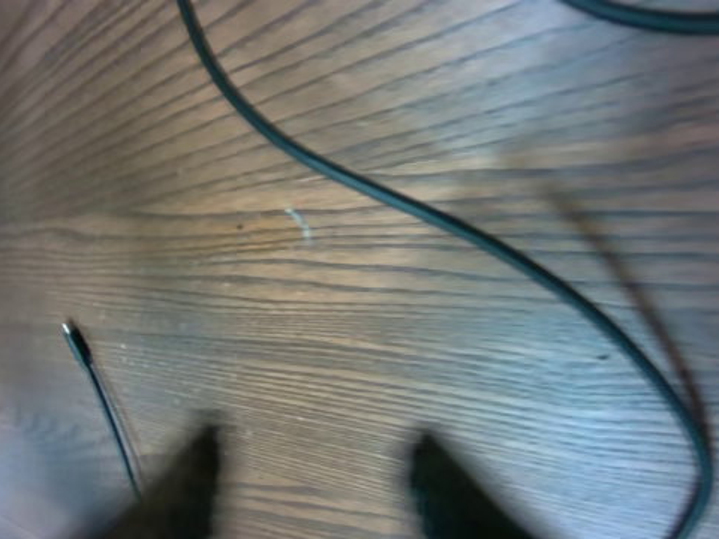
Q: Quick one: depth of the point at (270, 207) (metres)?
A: 0.198 metres
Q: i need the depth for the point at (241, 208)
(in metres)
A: 0.205 metres
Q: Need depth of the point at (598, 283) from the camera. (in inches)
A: 6.1 inches
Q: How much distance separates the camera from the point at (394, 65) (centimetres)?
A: 15.3 centimetres
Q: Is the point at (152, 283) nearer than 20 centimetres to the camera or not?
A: no
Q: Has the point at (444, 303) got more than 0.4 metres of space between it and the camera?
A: no
